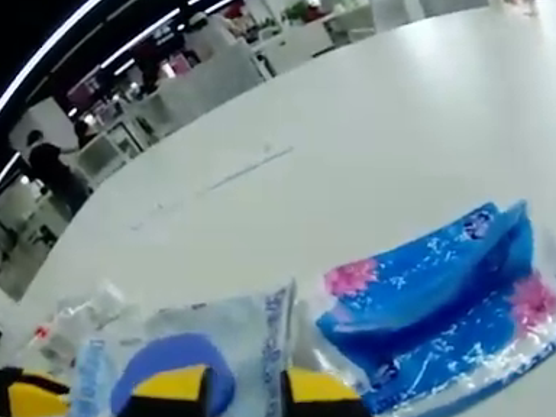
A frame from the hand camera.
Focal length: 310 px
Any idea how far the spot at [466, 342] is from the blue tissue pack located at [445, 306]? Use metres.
0.02 m

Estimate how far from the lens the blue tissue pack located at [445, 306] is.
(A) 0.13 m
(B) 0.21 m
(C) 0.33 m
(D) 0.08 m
(A)

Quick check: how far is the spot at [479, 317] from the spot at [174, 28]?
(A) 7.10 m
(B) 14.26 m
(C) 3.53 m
(C)

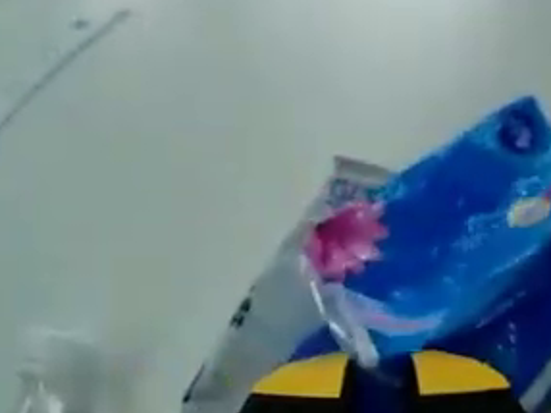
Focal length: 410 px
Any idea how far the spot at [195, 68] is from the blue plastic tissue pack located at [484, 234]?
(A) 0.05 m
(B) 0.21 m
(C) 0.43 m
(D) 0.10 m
(B)

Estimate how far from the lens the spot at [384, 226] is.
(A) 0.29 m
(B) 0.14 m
(B)

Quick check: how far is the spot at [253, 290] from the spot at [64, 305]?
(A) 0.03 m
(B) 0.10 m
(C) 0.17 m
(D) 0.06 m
(B)

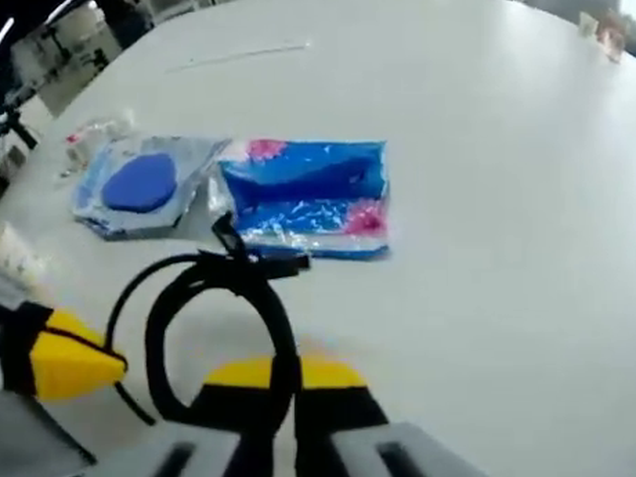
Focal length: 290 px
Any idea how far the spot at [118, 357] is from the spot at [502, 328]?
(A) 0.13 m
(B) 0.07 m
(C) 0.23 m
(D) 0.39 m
(C)

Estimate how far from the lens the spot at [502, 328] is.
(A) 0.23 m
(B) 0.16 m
(B)

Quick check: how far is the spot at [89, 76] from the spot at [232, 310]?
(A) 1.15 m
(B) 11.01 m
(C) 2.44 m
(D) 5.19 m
(D)

